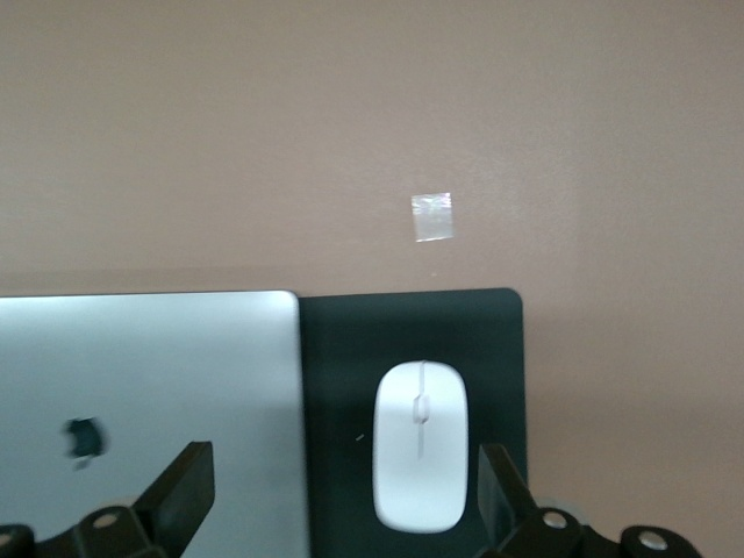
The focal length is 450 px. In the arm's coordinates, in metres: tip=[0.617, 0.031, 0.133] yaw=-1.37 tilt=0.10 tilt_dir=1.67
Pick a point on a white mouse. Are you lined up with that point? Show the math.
White mouse: pixel (420, 446)
Spot straight below the gripper: (381, 361)
Error right in the image ≈ 0.025 m
Error up in the image ≈ -0.054 m
Image right, in the arm's axes = (cos(yaw), sin(yaw)) = (cos(-1.37), sin(-1.37)) = (0.199, -0.980)
Image up, in the arm's axes = (-sin(yaw), cos(yaw)) = (0.980, 0.199)
Move = error right × image right + error up × image up = 0.025 × (0.199, -0.980) + (-0.054) × (0.980, 0.199) = (-0.048, -0.035) m
New position = tip + move = (0.617, 0.031) + (-0.048, -0.035) = (0.569, -0.004) m
Distance to move = √((-0.048)² + (-0.035)²) = 0.059 m
Lined up (within 0.02 m)? 0.059 ≥ 0.02, so no
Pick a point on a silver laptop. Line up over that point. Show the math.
Silver laptop: pixel (114, 380)
Spot straight below the gripper: (381, 361)
Error right in the image ≈ -0.182 m
Error up in the image ≈ -0.011 m
Image right, in the arm's axes = (cos(yaw), sin(yaw)) = (cos(-1.37), sin(-1.37)) = (0.199, -0.980)
Image up, in the arm's axes = (-sin(yaw), cos(yaw)) = (0.980, 0.199)
Move = error right × image right + error up × image up = -0.182 × (0.199, -0.980) + (-0.011) × (0.980, 0.199) = (-0.047, 0.176) m
New position = tip + move = (0.617, 0.031) + (-0.047, 0.176) = (0.570, 0.207) m
Distance to move = √((-0.047)² + 0.176²) = 0.182 m
Lined up to begin with (within 0.02 m)? 0.182 ≥ 0.02, so no
